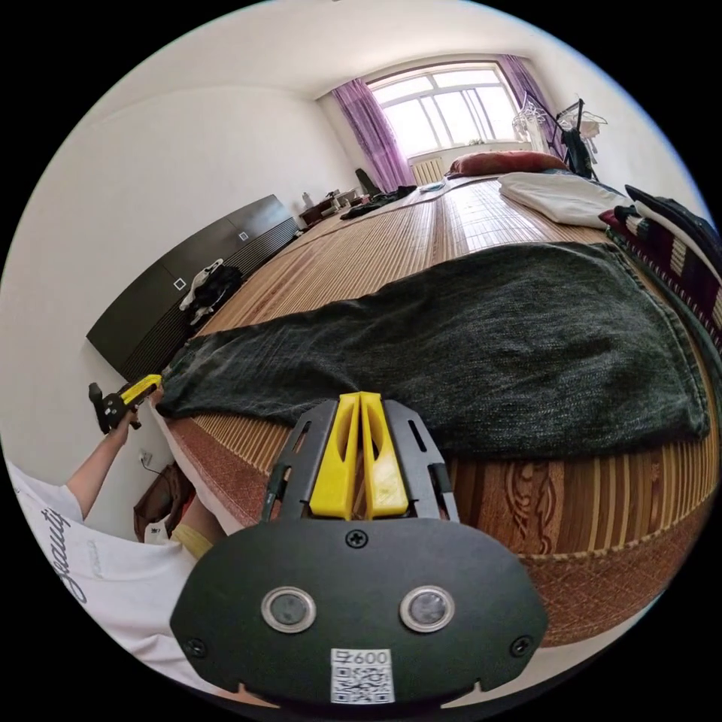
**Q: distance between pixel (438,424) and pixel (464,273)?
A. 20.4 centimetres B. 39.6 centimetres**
A.

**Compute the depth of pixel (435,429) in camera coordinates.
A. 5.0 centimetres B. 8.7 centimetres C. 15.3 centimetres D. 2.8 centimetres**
C.

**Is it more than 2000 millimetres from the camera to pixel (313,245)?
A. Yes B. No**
B.

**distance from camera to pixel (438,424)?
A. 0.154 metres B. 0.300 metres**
A.

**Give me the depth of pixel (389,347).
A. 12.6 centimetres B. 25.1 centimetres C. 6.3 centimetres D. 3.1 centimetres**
B.

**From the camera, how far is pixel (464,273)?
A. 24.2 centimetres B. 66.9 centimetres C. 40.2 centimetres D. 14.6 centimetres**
A.

